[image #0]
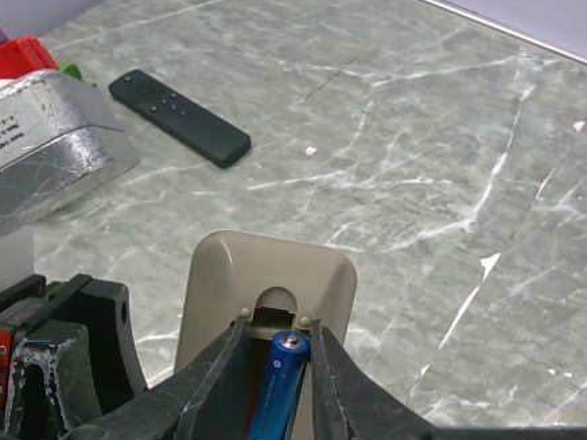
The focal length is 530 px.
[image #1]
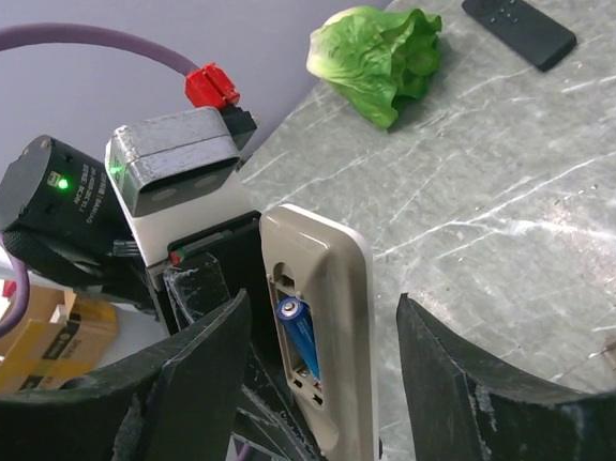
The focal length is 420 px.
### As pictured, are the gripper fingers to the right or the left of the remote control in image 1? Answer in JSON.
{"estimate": "left"}

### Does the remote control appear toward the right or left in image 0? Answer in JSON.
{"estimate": "left"}

